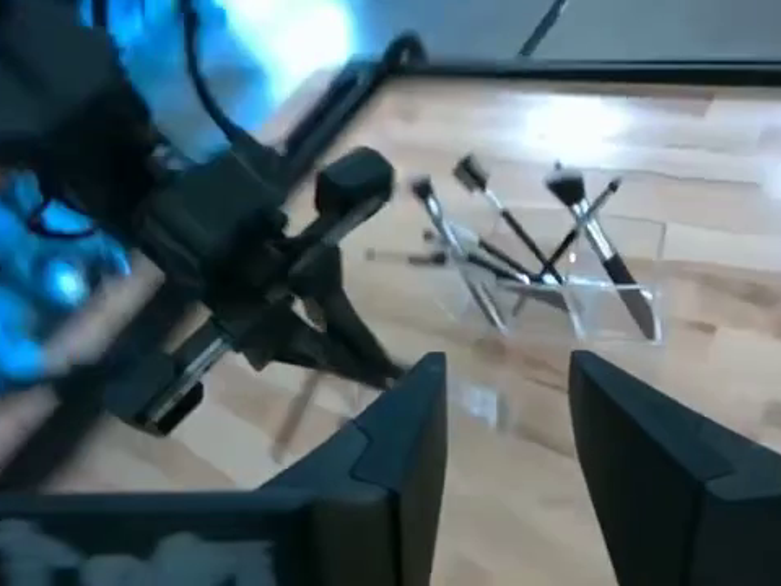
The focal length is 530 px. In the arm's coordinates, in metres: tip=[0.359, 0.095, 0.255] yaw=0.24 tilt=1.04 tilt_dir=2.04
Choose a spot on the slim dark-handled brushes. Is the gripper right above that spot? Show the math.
Slim dark-handled brushes: at (532, 248)
Where the gripper would land: (650, 571)
Error right in the picture ≈ -0.048 m
Error up in the picture ≈ 0.257 m
Picture right, in the arm's axes = (cos(yaw), sin(yaw)) = (cos(0.24), sin(0.24)) = (0.971, 0.238)
Picture up, in the arm's axes = (-sin(yaw), cos(yaw)) = (-0.238, 0.971)
Move = error right × picture right + error up × picture up = -0.048 × (0.971, 0.238) + 0.257 × (-0.238, 0.971) = (-0.108, 0.238) m
Target = tip + move = (0.359, 0.095) + (-0.108, 0.238) = (0.251, 0.333) m
Length of the move = √((-0.108)² + 0.238²) = 0.261 m
Lined up (within 0.02 m)? 0.261 ≥ 0.02, so no
